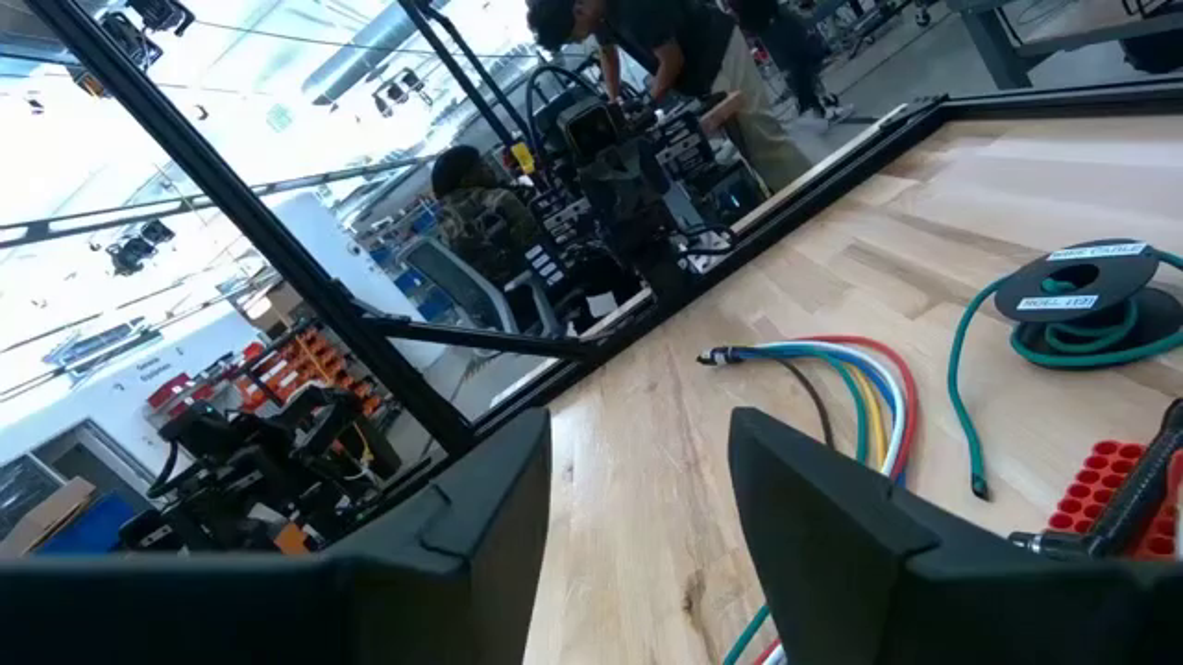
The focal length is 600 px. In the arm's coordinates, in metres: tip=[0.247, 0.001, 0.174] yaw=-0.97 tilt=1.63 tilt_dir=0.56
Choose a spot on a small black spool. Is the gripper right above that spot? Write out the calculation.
Small black spool: pixel (1098, 274)
Where the gripper would land: below the image
Error right in the image ~ 0.190 m
Error up in the image ~ 0.195 m
Image right, in the arm's axes = (cos(yaw), sin(yaw)) = (cos(-0.97), sin(-0.97)) = (0.565, -0.825)
Image up, in the arm's axes = (-sin(yaw), cos(yaw)) = (0.825, 0.565)
Move = error right * image right + error up * image up = 0.190 * (0.565, -0.825) + 0.195 * (0.825, 0.565) = (0.268, -0.047) m
New position = tip + move = (0.247, 0.001) + (0.268, -0.047) = (0.515, -0.046) m
Distance to move = sqrt(0.268**2 + (-0.047)**2) = 0.272 m
Lined up (within 0.02 m)? 0.272 >= 0.02, so no
